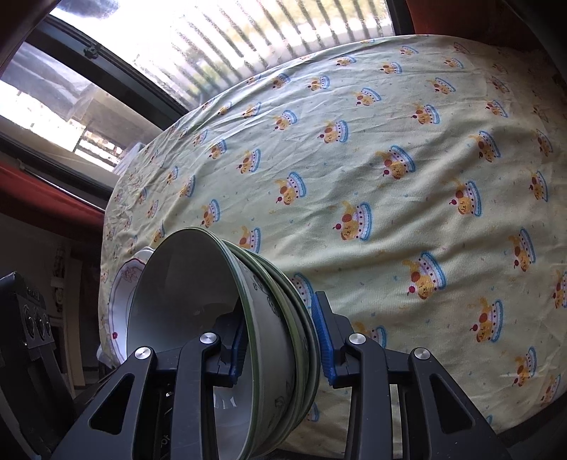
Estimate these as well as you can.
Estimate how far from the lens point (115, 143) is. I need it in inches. 72.0
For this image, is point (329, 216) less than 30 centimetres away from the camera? yes
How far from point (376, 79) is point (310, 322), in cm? 31.6
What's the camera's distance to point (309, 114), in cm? 25.1
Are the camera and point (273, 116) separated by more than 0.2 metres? yes
